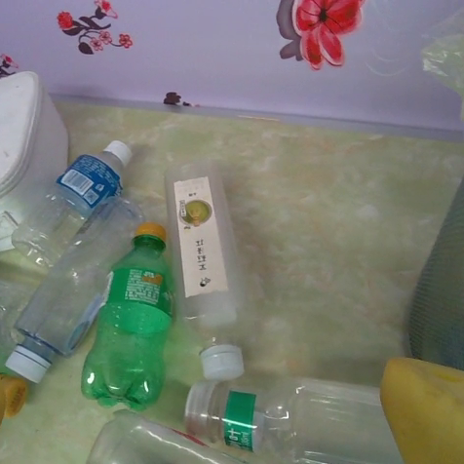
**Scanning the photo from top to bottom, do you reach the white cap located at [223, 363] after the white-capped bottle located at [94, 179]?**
yes

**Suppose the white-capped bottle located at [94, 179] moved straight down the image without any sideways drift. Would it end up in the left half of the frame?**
yes

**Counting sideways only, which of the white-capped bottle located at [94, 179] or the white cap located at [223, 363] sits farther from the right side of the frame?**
the white-capped bottle

